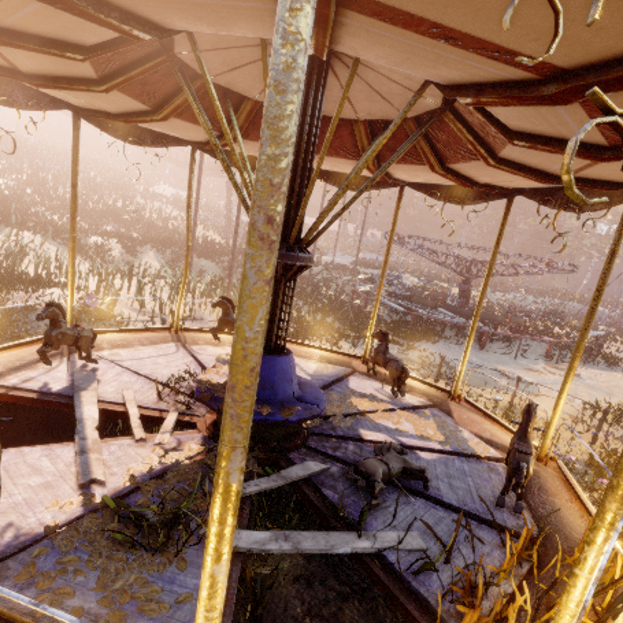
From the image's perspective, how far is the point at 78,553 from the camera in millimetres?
2923

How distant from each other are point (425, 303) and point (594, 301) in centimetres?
1786

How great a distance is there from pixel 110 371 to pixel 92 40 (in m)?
4.24

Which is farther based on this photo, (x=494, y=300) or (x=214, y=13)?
(x=494, y=300)

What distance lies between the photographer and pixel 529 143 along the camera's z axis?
12.3 feet

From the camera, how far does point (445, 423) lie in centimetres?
652

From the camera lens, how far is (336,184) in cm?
849

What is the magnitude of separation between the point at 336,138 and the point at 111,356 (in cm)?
471

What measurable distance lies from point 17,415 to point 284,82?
6.32m

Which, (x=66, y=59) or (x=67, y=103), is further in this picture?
(x=67, y=103)

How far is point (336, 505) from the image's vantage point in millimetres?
4031

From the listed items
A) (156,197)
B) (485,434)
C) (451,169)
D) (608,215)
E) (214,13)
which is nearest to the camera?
(214,13)

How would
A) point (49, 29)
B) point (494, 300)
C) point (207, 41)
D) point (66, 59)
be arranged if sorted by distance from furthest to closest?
point (494, 300), point (207, 41), point (66, 59), point (49, 29)

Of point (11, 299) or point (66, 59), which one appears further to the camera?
point (11, 299)

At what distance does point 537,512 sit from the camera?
455cm

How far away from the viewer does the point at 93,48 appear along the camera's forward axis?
3583 mm

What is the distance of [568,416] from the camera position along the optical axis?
12.0m

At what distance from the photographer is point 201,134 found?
21.5 ft

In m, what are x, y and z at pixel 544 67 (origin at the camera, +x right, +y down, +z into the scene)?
(1.18, -1.22, 2.37)

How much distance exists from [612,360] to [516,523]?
64.6 ft

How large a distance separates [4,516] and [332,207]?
3870mm

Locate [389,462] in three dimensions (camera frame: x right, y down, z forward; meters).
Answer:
(0.81, 1.58, 4.44)

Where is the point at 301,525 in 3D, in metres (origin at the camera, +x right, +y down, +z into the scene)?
(-0.11, 2.38, 4.66)
